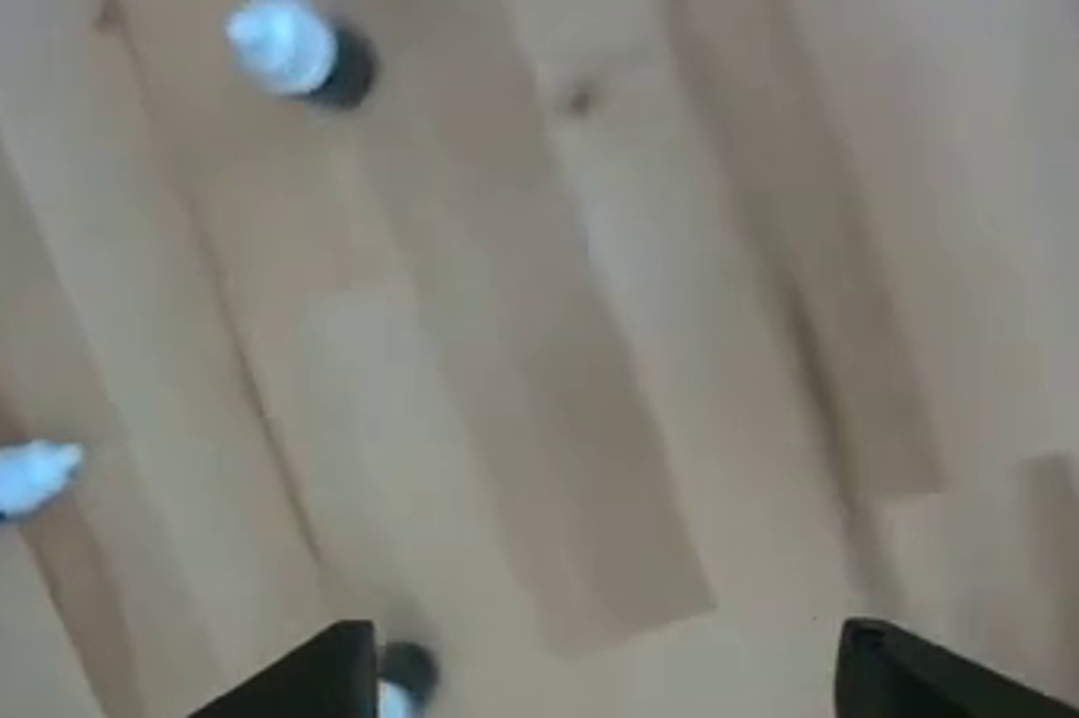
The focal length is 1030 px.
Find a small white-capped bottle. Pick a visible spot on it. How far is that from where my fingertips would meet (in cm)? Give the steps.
Where the fingertips would meet: at (632, 678), depth ≈ 10.9 cm
Small white-capped bottle: at (302, 52), depth ≈ 20.8 cm
Ahead = object depth - fingertip depth = 20.8 - 10.9 = 9.9 cm
Right of the fingertips ≈ -5.7 cm
Down from the fingertips ≈ -11.0 cm
Straight-line distance = √(ahead² + right² + down²) = √(9.9² + (-5.7)² + (-11.0)²) = 15.9 cm
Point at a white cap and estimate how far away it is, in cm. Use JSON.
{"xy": [20, 472], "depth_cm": 26.8}
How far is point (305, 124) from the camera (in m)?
0.25
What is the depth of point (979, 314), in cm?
22.7
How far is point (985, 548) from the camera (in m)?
0.24
